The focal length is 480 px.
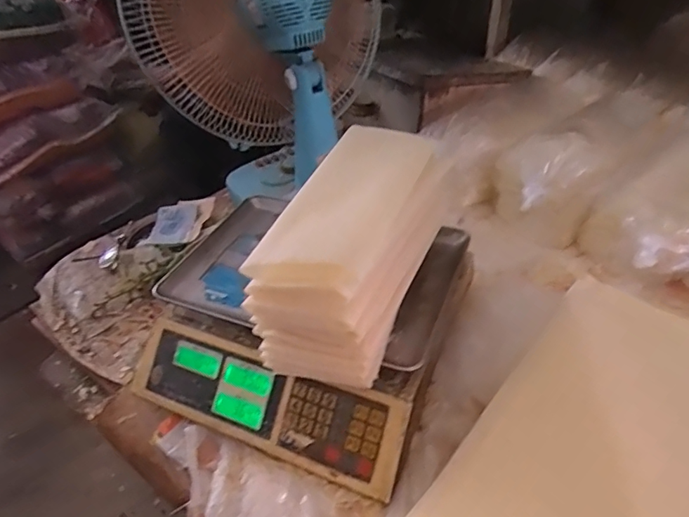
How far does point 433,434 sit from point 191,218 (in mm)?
566

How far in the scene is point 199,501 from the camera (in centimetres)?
50.1

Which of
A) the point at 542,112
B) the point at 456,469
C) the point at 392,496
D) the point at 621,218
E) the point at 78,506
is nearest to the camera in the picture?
the point at 456,469

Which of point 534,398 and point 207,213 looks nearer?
point 534,398

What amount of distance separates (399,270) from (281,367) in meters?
0.151

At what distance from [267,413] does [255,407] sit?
0.019 metres

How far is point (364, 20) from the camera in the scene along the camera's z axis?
839 mm

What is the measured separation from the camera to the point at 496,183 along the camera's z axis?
783mm

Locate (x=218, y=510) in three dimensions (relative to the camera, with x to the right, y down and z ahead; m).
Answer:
(-0.127, 0.253, 0.486)

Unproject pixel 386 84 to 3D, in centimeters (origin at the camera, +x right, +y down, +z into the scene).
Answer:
(8.0, -33.2, 92.5)

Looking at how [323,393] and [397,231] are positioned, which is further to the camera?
[323,393]

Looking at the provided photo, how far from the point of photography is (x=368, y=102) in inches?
38.98

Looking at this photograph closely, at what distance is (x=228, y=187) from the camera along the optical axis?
3.066 ft

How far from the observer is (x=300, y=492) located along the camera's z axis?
1.567 feet

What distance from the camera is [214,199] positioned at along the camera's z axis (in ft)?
2.987

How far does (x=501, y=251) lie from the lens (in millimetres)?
751

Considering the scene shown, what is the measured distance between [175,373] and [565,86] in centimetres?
80.0

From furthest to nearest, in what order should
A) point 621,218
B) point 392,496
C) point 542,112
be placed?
1. point 542,112
2. point 621,218
3. point 392,496

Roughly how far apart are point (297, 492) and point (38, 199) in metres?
1.305

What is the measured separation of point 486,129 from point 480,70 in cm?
15.8

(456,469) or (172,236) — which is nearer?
(456,469)

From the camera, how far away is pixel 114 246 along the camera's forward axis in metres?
0.846

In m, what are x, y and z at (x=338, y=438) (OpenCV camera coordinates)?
(-0.006, 0.181, 0.487)
